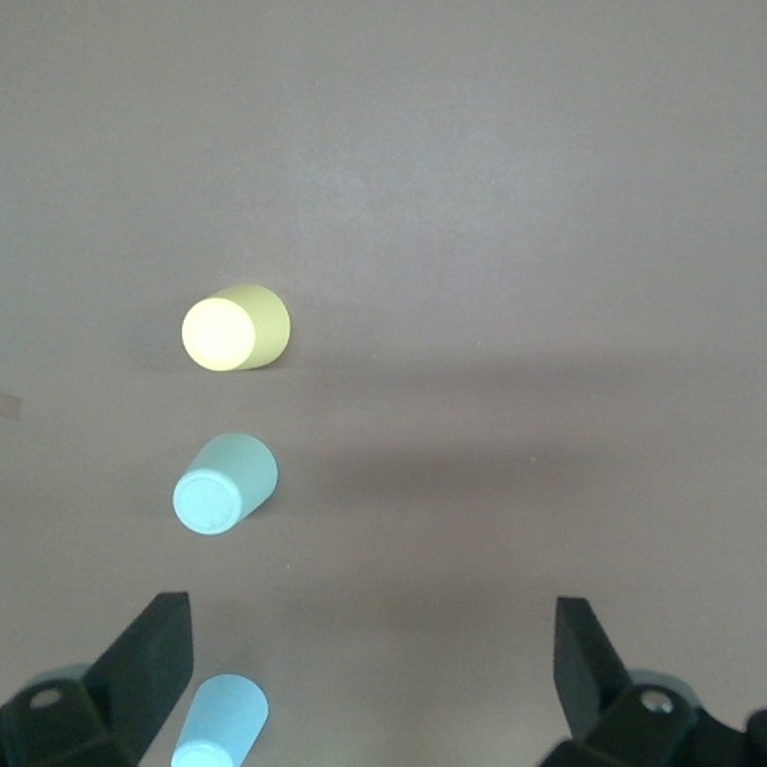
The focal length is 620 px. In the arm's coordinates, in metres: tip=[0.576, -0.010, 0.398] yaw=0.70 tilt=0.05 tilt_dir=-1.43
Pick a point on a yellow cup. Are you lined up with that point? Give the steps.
Yellow cup: pixel (232, 329)
Where the gripper would land: (416, 382)
Gap right in the picture ≈ -0.138 m
Gap up in the picture ≈ 0.055 m
Picture right, in the arm's axes = (cos(yaw), sin(yaw)) = (cos(0.70), sin(0.70)) = (0.765, 0.644)
Picture up, in the arm's axes = (-sin(yaw), cos(yaw)) = (-0.644, 0.765)
Move = gap right × picture right + gap up × picture up = -0.138 × (0.765, 0.644) + 0.055 × (-0.644, 0.765) = (-0.141, -0.047) m
Goal = tip + move = (0.576, -0.010) + (-0.141, -0.047) = (0.435, -0.057) m
Length of the move = √((-0.141)² + (-0.047)²) = 0.149 m
Lined up (within 0.02 m)? 0.149 ≥ 0.02, so no
